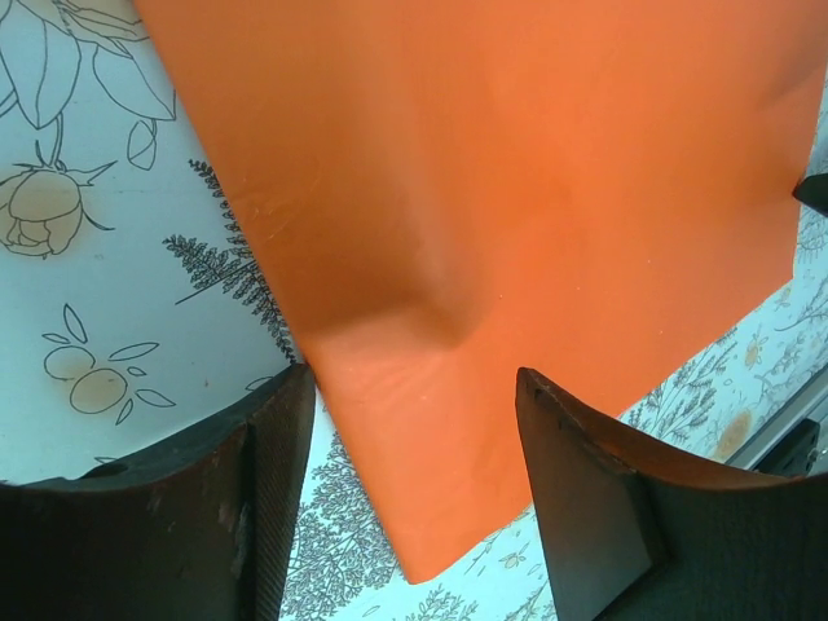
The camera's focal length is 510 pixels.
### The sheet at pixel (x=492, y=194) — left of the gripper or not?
No.

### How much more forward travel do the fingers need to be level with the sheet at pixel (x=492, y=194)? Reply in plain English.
The along-axis distance from the fingertips to the sheet at pixel (x=492, y=194) works out to 5.1 centimeters.

